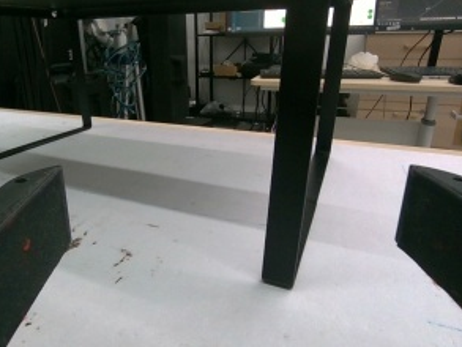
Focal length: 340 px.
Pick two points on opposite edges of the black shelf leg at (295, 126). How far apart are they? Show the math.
Actual size ≈ 1.3 cm
Opposite edges: (279, 125), (313, 129)
Apparent size = sqrt((313 - 279)^2 + (129 - 125)^2) = 34 px
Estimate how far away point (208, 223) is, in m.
0.219
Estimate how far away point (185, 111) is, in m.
2.658
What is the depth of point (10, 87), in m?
1.931
